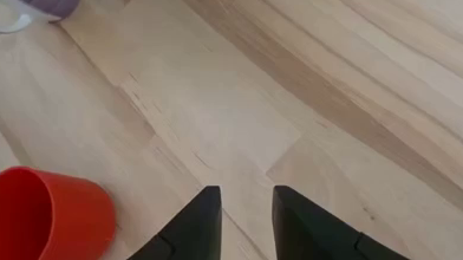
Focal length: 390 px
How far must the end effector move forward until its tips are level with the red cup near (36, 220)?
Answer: Approx. 0.209 m.
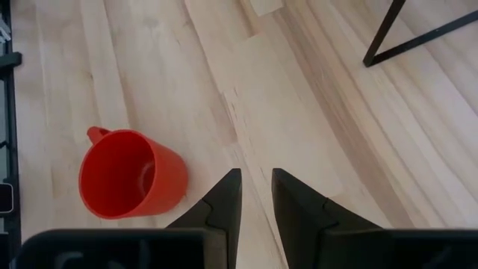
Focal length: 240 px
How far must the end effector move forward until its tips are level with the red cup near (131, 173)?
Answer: Approx. 0.169 m.
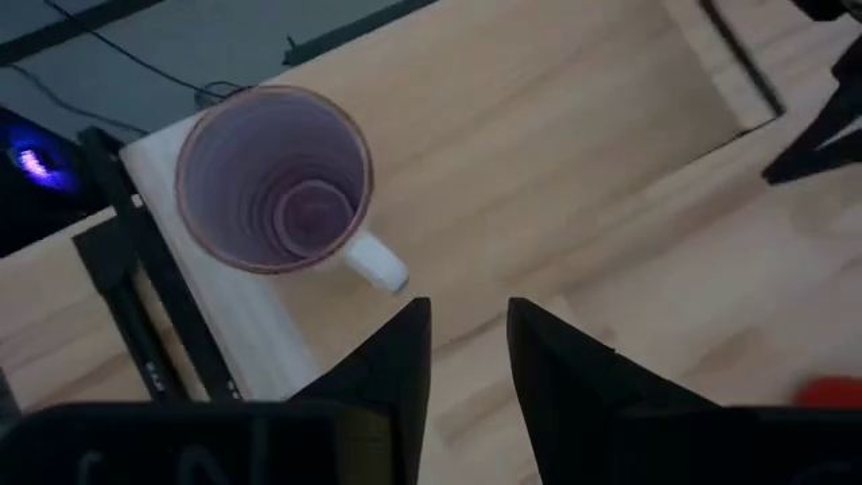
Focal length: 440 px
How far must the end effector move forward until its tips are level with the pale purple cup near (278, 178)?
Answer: Approx. 0.149 m.
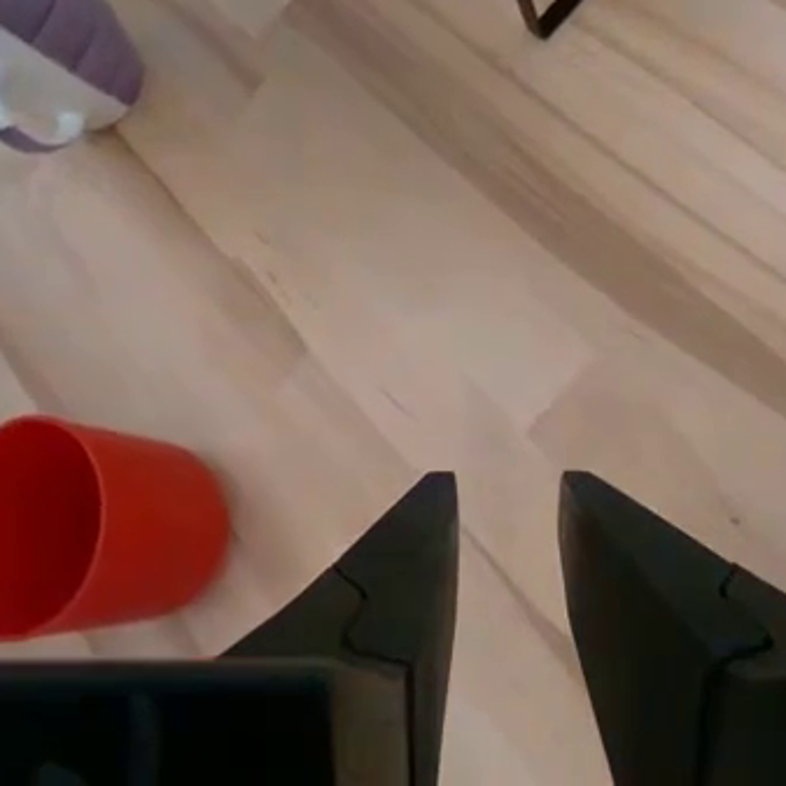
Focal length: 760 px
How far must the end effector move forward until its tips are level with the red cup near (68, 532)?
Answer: Approx. 0.206 m.
